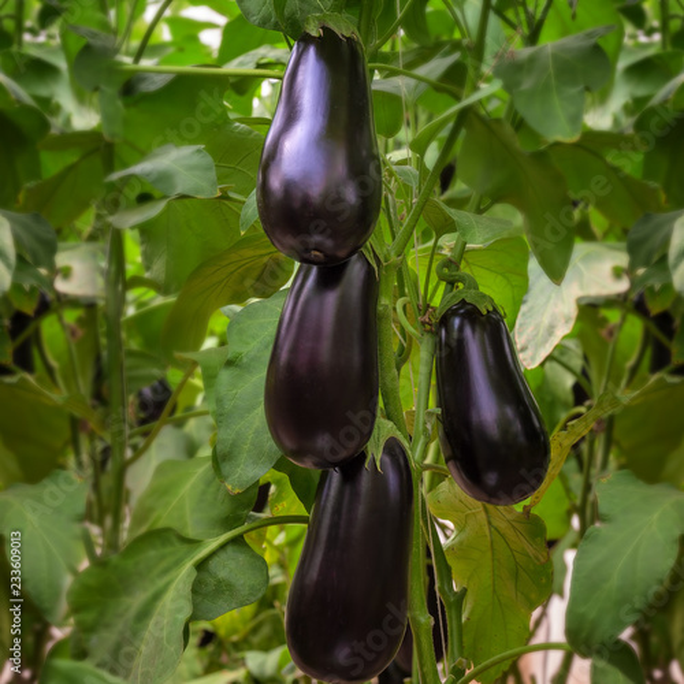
Along its longest axis, the eggplant at x=322, y=155 measures 0.17 m.
Measured across, the eggplant at x=322, y=155 comes to 0.08 m.
